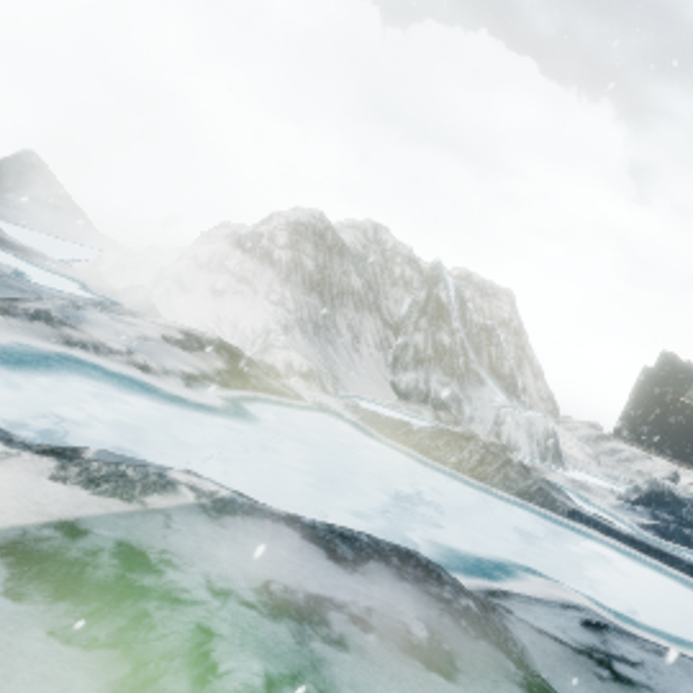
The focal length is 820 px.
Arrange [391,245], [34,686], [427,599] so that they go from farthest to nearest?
1. [391,245]
2. [427,599]
3. [34,686]

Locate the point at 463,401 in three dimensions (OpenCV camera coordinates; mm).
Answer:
(4128, 2122, 29263)

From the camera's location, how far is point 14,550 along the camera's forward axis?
5621 mm

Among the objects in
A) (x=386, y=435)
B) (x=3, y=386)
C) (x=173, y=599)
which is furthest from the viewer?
(x=386, y=435)

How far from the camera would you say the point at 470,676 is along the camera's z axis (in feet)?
20.6

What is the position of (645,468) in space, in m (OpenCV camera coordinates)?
(12.37, 5.20, 33.74)

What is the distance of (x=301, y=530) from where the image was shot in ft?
24.3

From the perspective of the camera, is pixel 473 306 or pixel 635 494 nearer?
pixel 635 494

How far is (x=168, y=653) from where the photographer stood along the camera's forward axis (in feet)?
16.0

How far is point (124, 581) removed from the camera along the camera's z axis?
5551 mm

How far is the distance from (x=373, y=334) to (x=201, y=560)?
24824mm

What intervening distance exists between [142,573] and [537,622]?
540cm

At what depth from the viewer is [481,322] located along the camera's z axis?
35.2 metres

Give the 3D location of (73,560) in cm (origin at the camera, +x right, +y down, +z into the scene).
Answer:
(-195, 154, 565)

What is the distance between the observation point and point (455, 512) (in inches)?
628

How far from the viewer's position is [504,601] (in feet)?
32.5

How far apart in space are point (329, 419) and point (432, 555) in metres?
8.91

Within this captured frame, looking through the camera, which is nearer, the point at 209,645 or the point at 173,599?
the point at 209,645

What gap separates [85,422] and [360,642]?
7.98 meters

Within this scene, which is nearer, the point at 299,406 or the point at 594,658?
the point at 594,658

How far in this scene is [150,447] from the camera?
41.4 feet

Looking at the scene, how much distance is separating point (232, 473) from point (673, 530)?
1315 cm

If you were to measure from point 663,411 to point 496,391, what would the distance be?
12514mm
